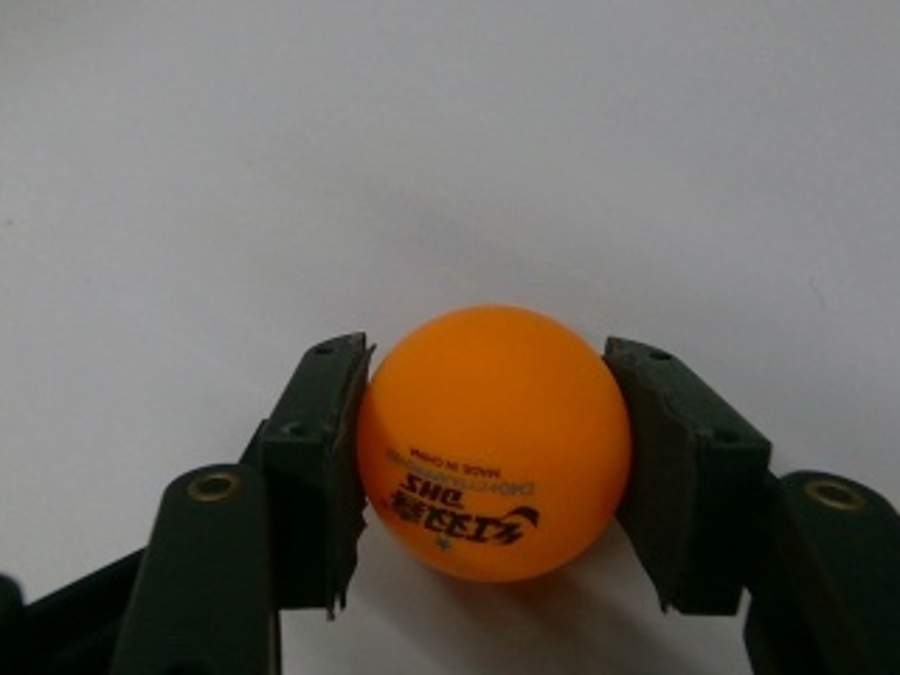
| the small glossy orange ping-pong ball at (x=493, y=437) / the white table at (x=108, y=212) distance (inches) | 5.0 |
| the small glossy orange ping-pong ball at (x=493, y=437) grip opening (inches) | 1.3 |
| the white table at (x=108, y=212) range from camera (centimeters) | 15.0 |
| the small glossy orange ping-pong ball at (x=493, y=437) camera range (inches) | 2.5 |
